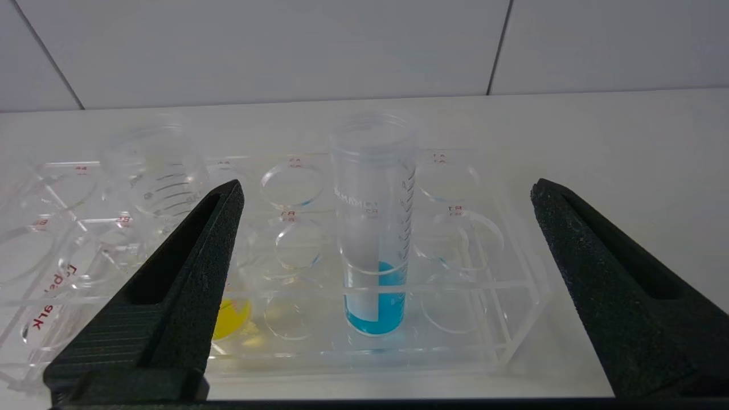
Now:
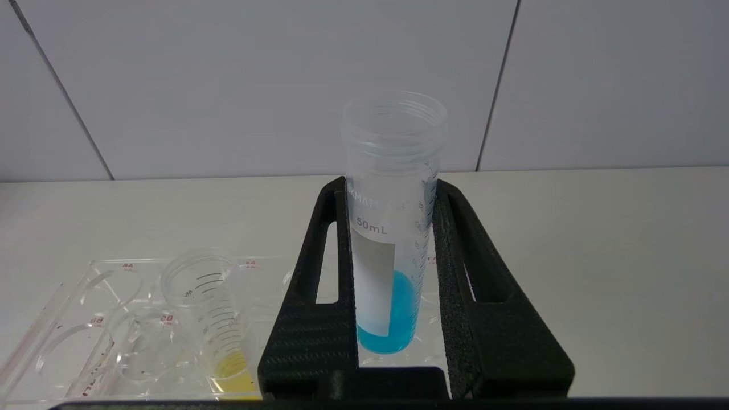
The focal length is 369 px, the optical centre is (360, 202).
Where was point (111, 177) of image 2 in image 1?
[82, 107]
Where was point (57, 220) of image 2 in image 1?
[21, 149]
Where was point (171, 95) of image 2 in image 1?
[137, 0]
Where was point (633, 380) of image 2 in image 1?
hidden
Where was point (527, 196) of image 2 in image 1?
[548, 118]
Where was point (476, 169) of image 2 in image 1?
[487, 93]
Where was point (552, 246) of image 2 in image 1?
[577, 168]
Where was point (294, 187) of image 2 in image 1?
[285, 112]
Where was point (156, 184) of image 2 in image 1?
[132, 113]
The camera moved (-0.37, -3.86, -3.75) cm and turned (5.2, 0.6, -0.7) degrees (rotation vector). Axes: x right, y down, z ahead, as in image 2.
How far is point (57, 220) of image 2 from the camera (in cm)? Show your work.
In image 1: (21, 149)
Lens distortion: small
Corrected for the turn = (21, 149) rotated by (-5.2, -0.6, 0.7) degrees = (18, 178)
Disparity in y = 178 - 220 = -42 px
Pixels from centre = 178 - 202 = -24 px
Depth = (focal length * move down - pixels from centre * move ahead) / disparity = (369 * (-3.86) - (-24) * (-3.75)) / (-42) = (-1424.34 - 90) / (-42) = -1514.34 / (-42) = 36.1 cm
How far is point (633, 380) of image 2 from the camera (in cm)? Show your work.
In image 1: hidden, so can't triangulate
Estimated depth ~ 24.4 cm
